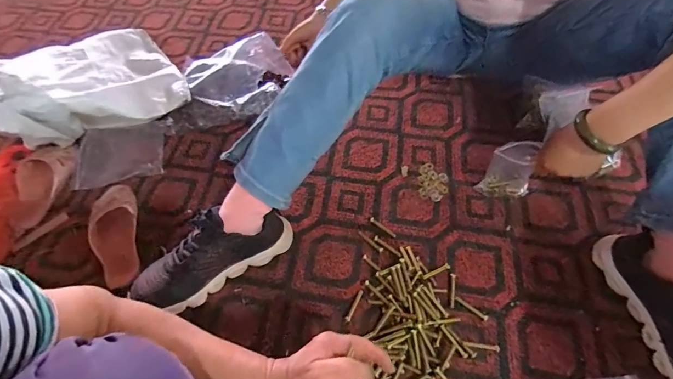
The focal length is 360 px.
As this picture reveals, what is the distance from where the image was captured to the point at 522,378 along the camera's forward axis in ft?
1.661

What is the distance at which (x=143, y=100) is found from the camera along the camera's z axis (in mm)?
707

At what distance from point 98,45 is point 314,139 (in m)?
0.624

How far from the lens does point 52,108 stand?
24.45 inches

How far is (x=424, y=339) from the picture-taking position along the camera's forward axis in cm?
52.3

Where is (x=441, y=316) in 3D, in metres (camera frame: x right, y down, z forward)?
(0.159, 0.193, 0.548)

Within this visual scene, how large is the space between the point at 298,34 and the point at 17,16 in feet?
2.952

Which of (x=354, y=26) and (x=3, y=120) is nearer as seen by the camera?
(x=354, y=26)

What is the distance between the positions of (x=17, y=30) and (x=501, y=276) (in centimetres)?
139.0

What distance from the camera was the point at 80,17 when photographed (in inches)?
40.32

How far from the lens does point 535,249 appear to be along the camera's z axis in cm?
60.3

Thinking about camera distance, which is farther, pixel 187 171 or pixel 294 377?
pixel 187 171

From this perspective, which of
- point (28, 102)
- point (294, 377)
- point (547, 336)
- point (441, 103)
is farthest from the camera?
point (441, 103)

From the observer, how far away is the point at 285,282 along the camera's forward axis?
0.600 meters

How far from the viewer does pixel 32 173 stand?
0.713 m

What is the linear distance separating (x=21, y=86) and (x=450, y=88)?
2.633 ft

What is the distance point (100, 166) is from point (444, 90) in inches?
29.62

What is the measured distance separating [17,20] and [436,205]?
128.2 cm

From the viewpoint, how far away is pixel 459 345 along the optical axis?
52.2 centimetres

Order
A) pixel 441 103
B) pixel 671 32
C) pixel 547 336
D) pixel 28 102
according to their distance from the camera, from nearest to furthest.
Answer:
1. pixel 671 32
2. pixel 547 336
3. pixel 28 102
4. pixel 441 103

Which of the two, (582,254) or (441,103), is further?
(441,103)

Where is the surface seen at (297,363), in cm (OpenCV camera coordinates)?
(-3.8, 16.9, 35.1)

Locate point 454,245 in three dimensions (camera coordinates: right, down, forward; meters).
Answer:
(0.202, 0.096, 0.616)
